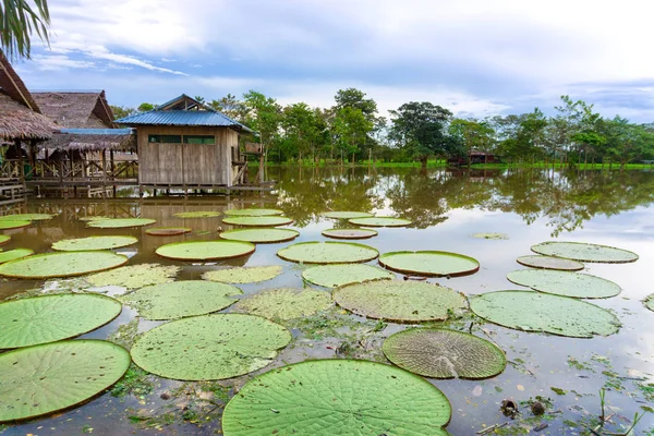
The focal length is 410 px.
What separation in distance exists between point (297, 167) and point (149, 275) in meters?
33.9

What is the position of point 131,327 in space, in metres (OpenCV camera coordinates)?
(-1.68, 0.94, 3.49)

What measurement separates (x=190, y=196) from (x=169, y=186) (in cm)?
79

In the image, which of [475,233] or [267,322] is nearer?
[267,322]

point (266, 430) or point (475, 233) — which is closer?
point (266, 430)

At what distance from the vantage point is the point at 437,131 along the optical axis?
38.4 m

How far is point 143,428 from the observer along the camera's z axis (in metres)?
2.24

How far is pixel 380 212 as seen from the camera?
10.9m

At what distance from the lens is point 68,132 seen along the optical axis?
14805 millimetres

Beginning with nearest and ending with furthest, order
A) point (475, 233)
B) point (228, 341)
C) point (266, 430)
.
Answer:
point (266, 430) < point (228, 341) < point (475, 233)

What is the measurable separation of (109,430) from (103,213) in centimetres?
960

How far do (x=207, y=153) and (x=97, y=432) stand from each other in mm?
12871

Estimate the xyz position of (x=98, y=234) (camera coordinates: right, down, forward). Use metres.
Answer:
(-4.30, 0.32, 7.62)

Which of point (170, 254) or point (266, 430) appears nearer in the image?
point (266, 430)

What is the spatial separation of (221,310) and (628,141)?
1827 inches

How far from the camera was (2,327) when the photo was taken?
130 inches

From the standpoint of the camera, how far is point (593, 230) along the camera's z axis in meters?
8.49

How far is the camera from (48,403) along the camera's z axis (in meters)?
2.34

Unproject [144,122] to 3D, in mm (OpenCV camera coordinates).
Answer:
(-6003, -3136, 13320)

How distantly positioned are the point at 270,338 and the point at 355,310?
3.18ft

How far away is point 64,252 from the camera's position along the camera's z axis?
602 cm

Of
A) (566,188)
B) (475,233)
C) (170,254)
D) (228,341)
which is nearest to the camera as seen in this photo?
(228,341)

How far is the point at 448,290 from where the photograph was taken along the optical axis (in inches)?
173
